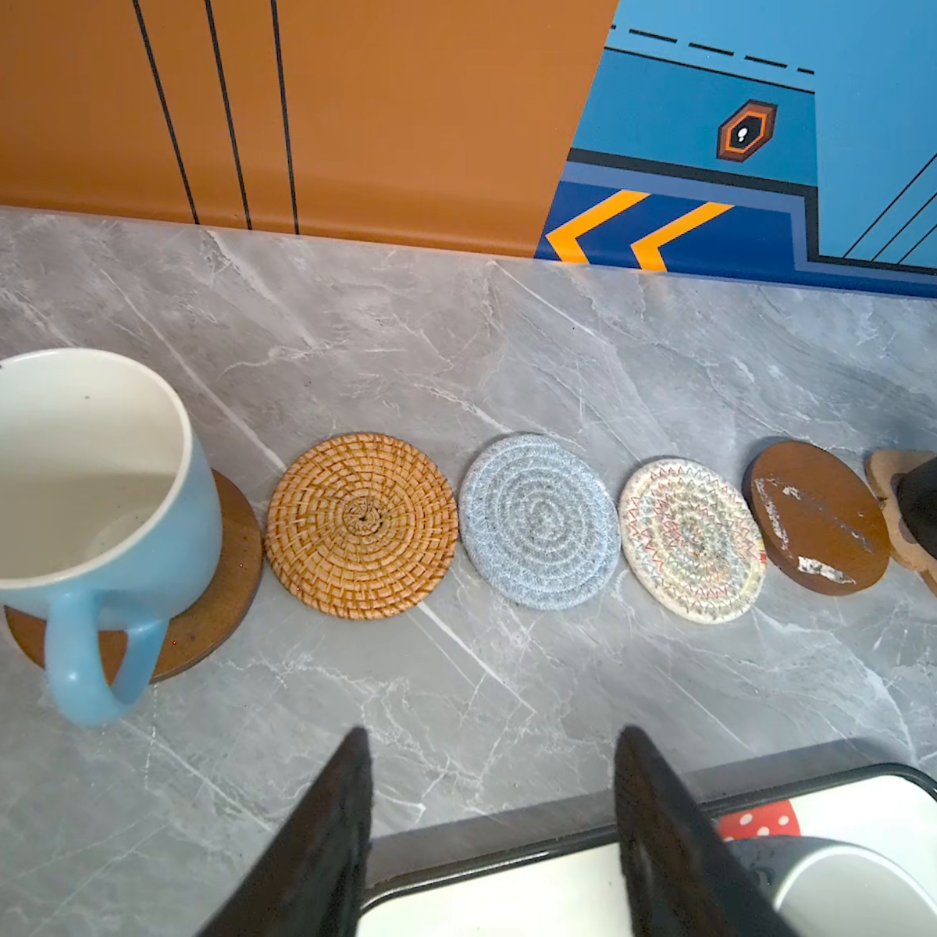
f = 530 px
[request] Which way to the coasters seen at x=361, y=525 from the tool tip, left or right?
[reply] left
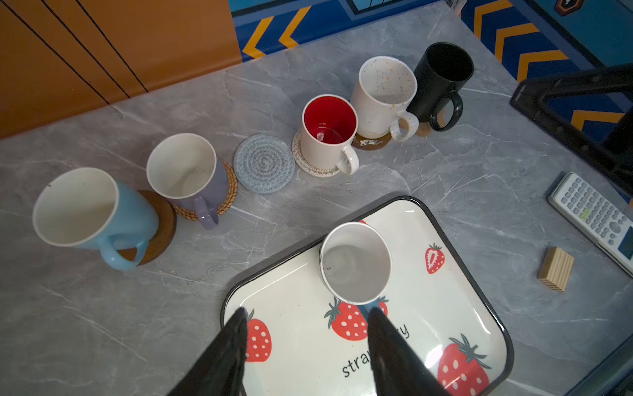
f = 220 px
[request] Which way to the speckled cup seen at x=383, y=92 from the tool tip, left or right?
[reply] right
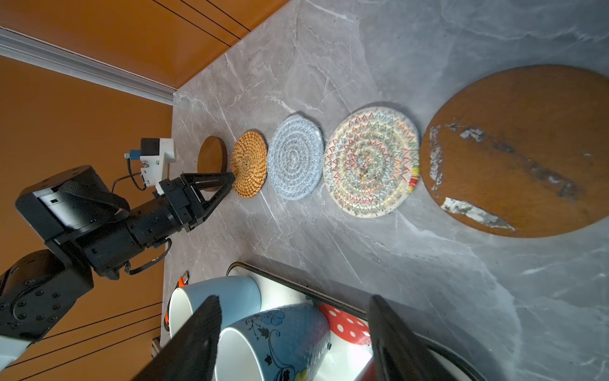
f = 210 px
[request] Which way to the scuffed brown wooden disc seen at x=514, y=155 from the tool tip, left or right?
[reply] right
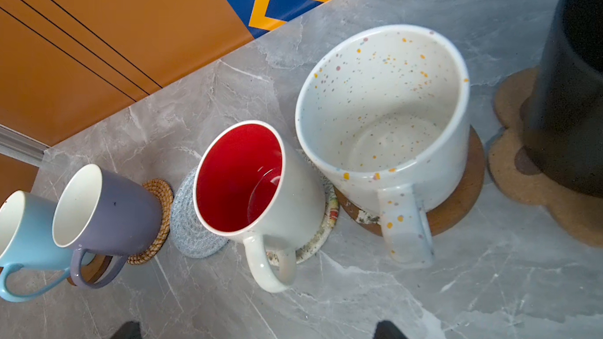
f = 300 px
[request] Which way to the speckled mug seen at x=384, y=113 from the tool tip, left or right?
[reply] right
